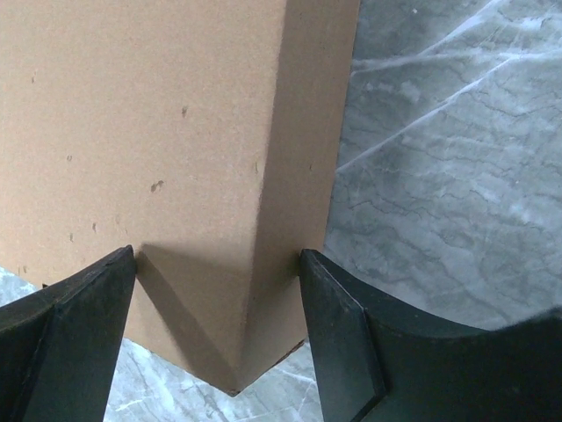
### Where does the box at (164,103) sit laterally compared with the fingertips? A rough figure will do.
left 2 cm

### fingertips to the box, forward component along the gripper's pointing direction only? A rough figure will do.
4 cm

